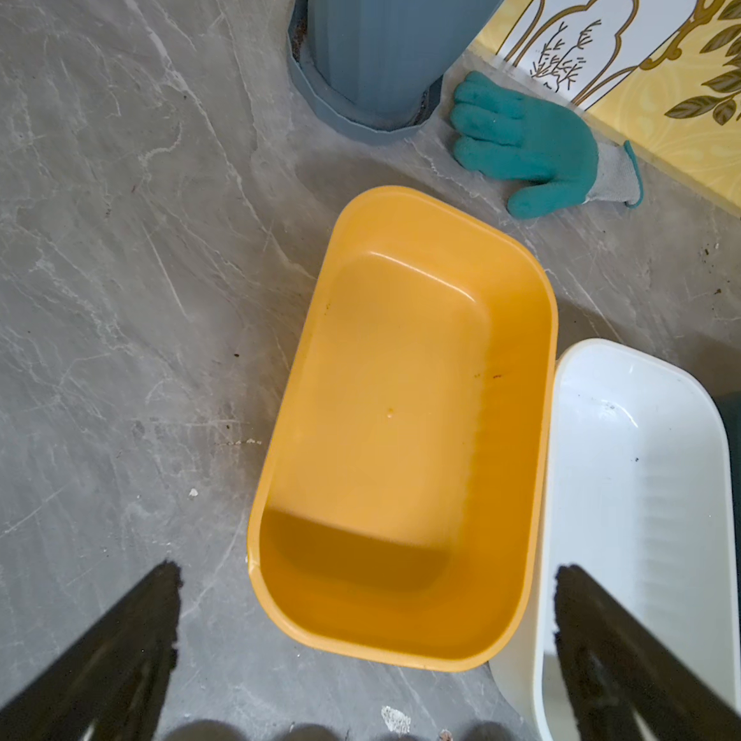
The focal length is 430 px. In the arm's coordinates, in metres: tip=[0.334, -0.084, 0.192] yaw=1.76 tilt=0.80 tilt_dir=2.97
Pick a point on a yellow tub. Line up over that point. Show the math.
Yellow tub: at (397, 497)
Going straight down, the gripper lands at: (258, 514)
Offset right in the picture: about 0.092 m
Offset up in the picture: about 0.008 m
Picture right, in the arm's axes = (cos(yaw), sin(yaw)) = (cos(1.76), sin(1.76)) = (-0.188, 0.982)
Picture up, in the arm's axes = (-sin(yaw), cos(yaw)) = (-0.982, -0.188)
Move = offset right * picture right + offset up * picture up = 0.092 * (-0.188, 0.982) + 0.008 * (-0.982, -0.188) = (-0.025, 0.089) m
New position = tip + move = (0.334, -0.084) + (-0.025, 0.089) = (0.309, 0.005) m
Length of the move = sqrt((-0.025)^2 + 0.089^2) = 0.092 m
Lined up already (within 0.02 m)? 0.092 >= 0.02, so no
